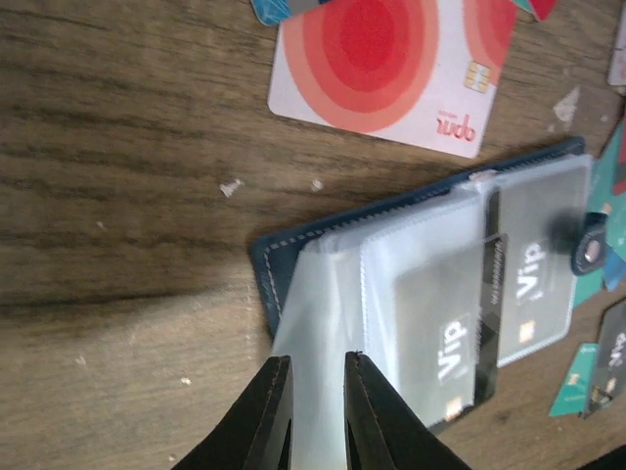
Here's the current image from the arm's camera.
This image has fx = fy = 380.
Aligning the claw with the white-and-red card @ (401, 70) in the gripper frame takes 1.0 in right and 2.7 in up.
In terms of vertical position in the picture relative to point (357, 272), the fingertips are further down.
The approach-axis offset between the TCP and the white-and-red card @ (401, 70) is 2.3 in.
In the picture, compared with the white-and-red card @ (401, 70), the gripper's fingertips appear lower.
